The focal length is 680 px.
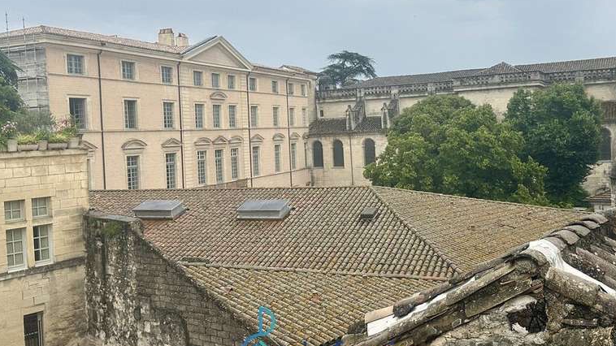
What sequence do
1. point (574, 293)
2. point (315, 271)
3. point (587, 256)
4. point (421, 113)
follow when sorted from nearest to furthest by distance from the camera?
1. point (574, 293)
2. point (587, 256)
3. point (315, 271)
4. point (421, 113)

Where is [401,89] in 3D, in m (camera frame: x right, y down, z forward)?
(7.88, -7.06, 56.77)

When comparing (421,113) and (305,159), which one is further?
(305,159)

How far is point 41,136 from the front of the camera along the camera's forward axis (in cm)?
1914

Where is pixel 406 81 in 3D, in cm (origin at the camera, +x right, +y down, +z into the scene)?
(878, -814, 5962)

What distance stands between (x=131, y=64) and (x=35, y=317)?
2196cm

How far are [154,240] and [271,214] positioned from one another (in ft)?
11.1

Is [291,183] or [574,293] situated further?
[291,183]

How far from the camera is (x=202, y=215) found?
21.1 m

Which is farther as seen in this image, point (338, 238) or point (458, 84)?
point (458, 84)

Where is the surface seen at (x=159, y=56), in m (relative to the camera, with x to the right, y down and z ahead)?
(-8.64, -6.81, 39.50)

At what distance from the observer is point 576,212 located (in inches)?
858

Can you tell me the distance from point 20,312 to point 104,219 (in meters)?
3.21

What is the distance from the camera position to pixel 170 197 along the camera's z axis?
23.7 m

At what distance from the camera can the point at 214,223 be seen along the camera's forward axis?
20249mm

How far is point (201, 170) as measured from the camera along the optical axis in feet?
147

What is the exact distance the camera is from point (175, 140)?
41.8 meters

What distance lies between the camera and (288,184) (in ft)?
181

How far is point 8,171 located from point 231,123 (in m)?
30.0

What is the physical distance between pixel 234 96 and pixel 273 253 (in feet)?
104

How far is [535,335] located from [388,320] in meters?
1.75

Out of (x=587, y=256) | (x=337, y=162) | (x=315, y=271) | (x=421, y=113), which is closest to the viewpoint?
(x=587, y=256)

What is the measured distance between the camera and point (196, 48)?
4251cm
